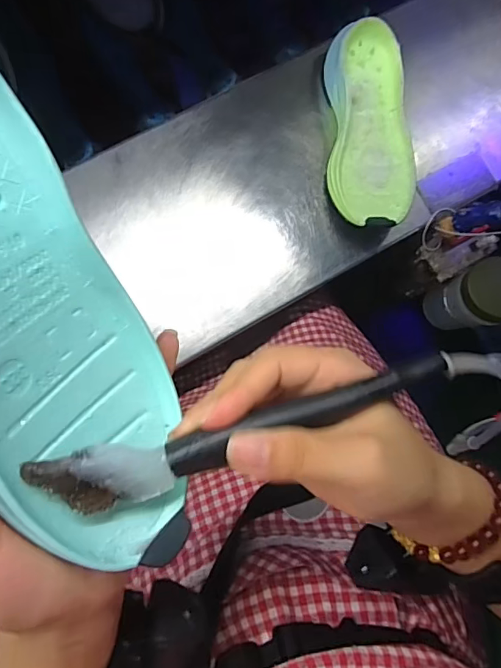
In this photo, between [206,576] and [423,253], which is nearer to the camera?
[206,576]

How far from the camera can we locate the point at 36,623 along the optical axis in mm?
181

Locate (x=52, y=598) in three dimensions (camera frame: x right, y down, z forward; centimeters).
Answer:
(-7.5, 10.0, 18.2)

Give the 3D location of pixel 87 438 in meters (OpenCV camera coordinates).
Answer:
(-0.069, 0.044, 0.201)

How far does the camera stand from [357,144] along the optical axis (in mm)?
513

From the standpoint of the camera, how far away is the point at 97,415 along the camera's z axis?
0.206 metres

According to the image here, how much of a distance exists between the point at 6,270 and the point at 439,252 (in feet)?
1.756

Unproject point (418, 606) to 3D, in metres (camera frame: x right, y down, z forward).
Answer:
(0.118, 0.192, 0.352)

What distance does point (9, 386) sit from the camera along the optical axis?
17.6 cm

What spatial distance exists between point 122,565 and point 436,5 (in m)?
0.663

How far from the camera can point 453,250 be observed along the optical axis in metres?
0.596

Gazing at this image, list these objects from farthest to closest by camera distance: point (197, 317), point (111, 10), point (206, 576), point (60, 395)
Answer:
point (111, 10) → point (197, 317) → point (206, 576) → point (60, 395)

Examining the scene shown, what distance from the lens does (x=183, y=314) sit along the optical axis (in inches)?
19.50

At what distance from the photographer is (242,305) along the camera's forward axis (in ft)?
1.651

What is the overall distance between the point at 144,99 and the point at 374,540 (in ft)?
1.708

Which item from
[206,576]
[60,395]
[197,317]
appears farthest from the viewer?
[197,317]

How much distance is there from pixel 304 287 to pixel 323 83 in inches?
9.22

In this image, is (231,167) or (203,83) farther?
(203,83)

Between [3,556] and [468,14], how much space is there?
70.3 centimetres

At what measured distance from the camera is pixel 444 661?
1.035ft

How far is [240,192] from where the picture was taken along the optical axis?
514 mm

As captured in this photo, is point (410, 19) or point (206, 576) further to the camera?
point (410, 19)

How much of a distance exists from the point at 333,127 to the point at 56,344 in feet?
1.467
